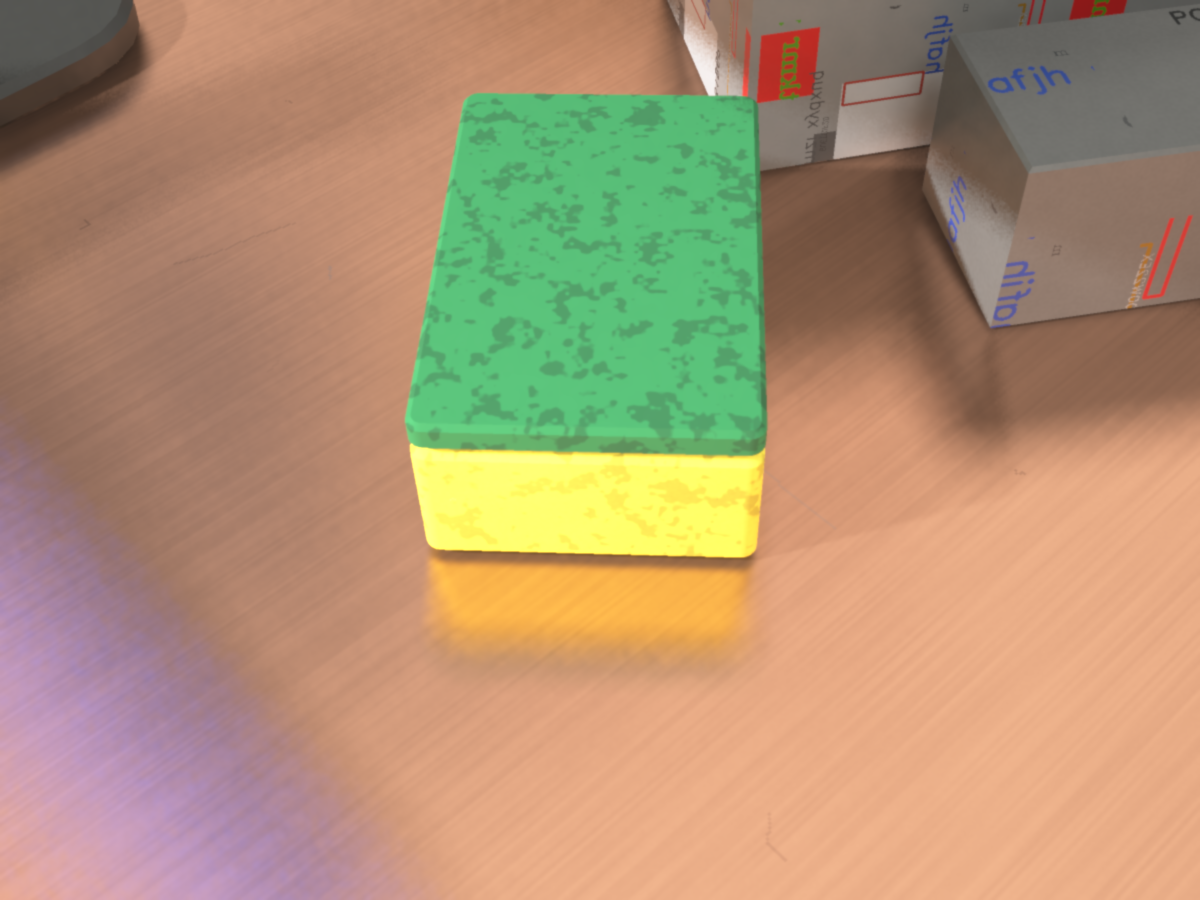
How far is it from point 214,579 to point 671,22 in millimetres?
186

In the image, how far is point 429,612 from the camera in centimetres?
24.9

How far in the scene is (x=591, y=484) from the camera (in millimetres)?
239

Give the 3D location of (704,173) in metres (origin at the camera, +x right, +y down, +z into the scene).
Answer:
(0.019, -0.051, 0.269)

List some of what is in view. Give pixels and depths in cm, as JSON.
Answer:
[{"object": "sponge", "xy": [596, 329], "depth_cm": 24.4}]

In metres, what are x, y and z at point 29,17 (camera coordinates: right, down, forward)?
(-0.136, -0.103, 0.351)

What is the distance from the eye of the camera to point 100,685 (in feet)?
0.79

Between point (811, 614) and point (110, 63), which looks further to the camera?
point (110, 63)

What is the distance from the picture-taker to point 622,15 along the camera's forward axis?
363 mm

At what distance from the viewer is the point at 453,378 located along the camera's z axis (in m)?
0.24

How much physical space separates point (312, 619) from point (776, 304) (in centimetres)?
11.2

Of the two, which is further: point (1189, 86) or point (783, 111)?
point (783, 111)

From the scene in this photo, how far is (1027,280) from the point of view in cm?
28.0

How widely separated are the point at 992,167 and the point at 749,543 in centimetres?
8.8

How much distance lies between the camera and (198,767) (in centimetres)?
23.1

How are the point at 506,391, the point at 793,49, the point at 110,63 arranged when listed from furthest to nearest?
the point at 110,63
the point at 793,49
the point at 506,391

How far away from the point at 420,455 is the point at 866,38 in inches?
5.32

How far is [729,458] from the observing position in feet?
0.77
